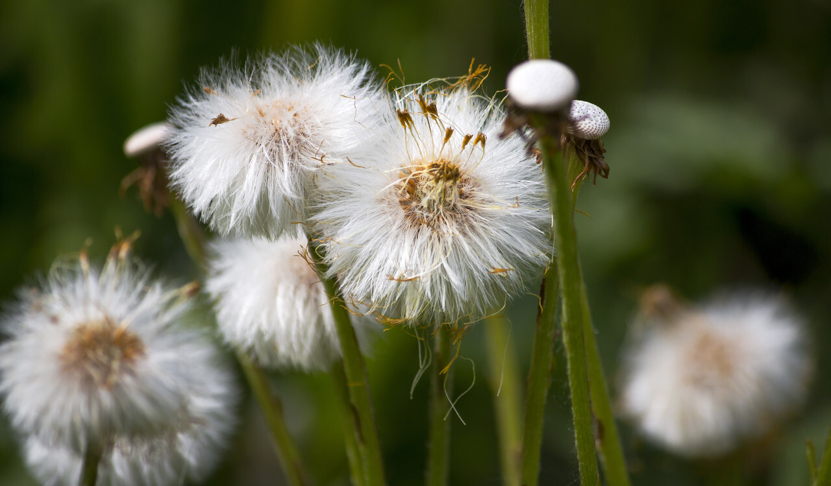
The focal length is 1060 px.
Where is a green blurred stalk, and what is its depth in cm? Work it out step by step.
Position in the image: (250, 370)
Endpoints: (171, 193), (300, 485)
Size in pixels = sqrt((300 - 171)^2 + (485 - 193)^2) = 319 px
Actual size: about 6.1 cm
Depth = focal length * actual size / size in pixels = 1060 * 6.1 / 319 = 20.3 cm
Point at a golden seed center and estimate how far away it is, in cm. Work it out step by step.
Position in the image: (101, 353)
Endpoints: (61, 360), (144, 346)
Size in pixels = sqrt((144 - 61)^2 + (360 - 346)^2) = 84 px
Actual size: about 1.6 cm
Depth = focal length * actual size / size in pixels = 1060 * 1.6 / 84 = 20.2 cm
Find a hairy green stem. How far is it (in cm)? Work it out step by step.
Position in the image: (572, 303)
Endpoints: (545, 121), (589, 483)
Size in pixels = sqrt((589 - 545)^2 + (483 - 121)^2) = 365 px
Actual size: about 5.3 cm
Depth = focal length * actual size / size in pixels = 1060 * 5.3 / 365 = 15.4 cm
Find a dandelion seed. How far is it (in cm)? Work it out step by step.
Position in the image: (435, 213)
Endpoints: (371, 304), (502, 111)
Size in pixels = sqrt((502 - 371)^2 + (304 - 111)^2) = 233 px
Actual size: about 3.9 cm
Depth = focal length * actual size / size in pixels = 1060 * 3.9 / 233 = 17.7 cm
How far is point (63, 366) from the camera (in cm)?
19.8
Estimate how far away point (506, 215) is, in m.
0.18
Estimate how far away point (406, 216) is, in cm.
18.0
